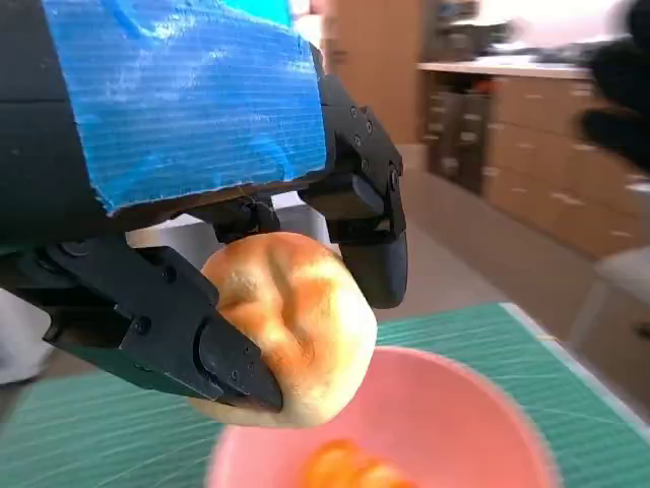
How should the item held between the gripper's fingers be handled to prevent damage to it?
Gently, without squeezing it hard.
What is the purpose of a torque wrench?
A torque wrench is used to tighten fasteners to a specified torque.
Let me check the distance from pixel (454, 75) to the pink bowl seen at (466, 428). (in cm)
300cm
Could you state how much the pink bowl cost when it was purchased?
The purchase price of the bowl cannot be determined from the photo.
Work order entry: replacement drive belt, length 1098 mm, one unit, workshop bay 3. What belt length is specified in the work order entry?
The specified belt length is 1098 mm.
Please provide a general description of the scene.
A black gripper with blue tape on it holds a round, golden-brown bun above a pink bowl that contains something orange. The bowl rests on a green surface marked with lines. Wooden drawers beneath a light countertop are visible in the blurred background.
